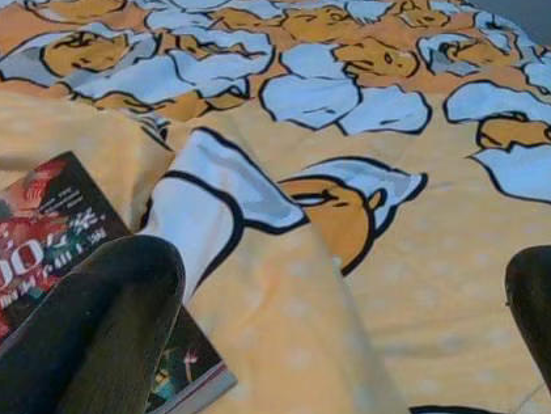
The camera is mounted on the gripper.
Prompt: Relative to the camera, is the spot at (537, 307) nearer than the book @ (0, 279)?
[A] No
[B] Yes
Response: B

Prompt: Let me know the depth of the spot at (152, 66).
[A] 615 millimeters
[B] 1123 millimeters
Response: A

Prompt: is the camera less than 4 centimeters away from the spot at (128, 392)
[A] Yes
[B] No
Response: B

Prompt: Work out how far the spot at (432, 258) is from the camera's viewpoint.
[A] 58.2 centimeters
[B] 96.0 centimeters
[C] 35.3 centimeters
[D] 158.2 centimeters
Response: C

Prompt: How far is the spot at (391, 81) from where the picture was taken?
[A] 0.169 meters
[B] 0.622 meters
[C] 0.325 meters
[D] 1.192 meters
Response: B

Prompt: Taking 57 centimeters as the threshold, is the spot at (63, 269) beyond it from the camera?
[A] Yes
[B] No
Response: B

